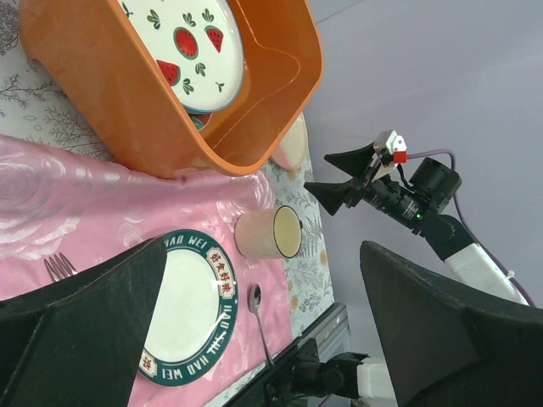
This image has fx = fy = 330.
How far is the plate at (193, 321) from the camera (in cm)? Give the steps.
Physical size ≈ 19.8 cm
Edges: (178, 385), (208, 236)
Size in pixels = √((208 − 178)² + (385 − 236)²) = 152 px
Distance = focal length × physical size ÷ size in pixels = 330 × 19.8 ÷ 152 = 43.0 cm
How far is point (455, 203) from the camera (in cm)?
71.7
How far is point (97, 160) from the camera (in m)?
0.35
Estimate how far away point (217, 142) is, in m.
0.48
